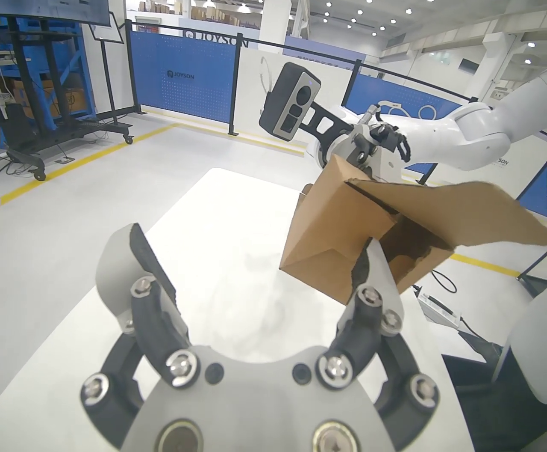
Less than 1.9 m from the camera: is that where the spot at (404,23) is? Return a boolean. false
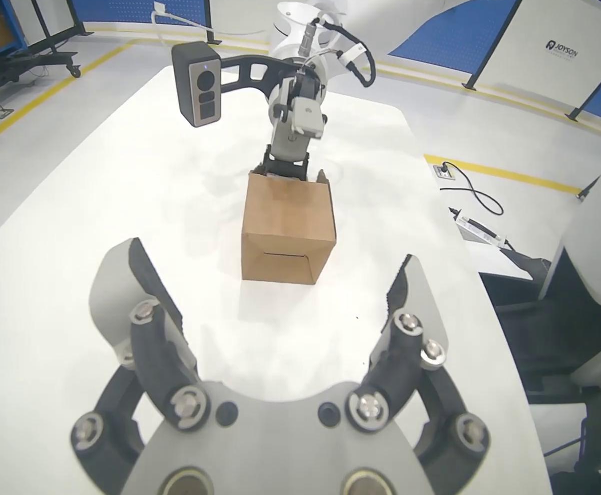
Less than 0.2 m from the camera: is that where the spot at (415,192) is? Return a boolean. false
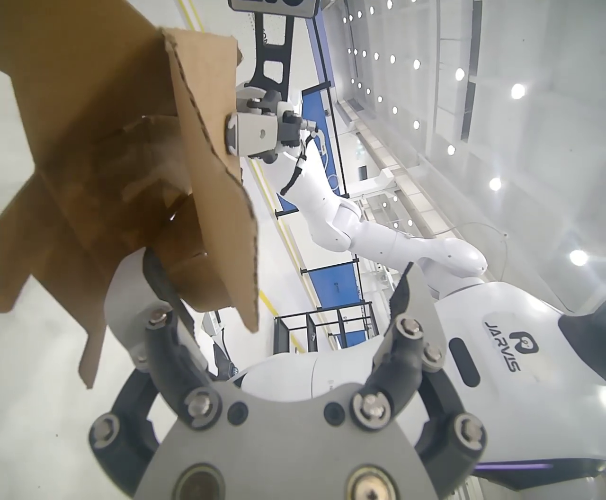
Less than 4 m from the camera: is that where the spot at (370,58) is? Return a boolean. false
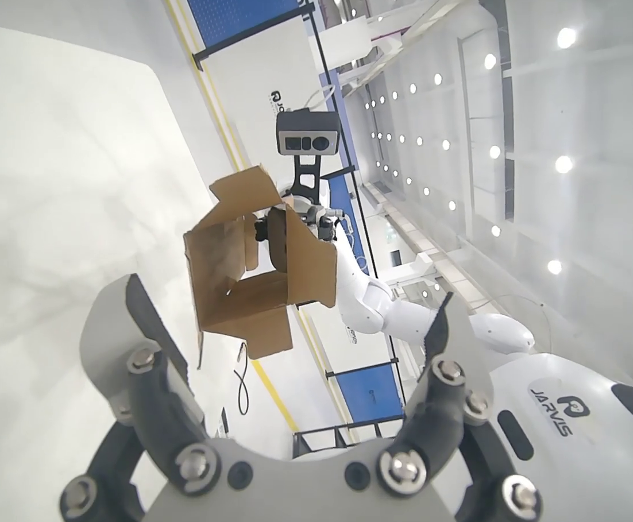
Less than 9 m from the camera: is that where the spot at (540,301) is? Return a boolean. true
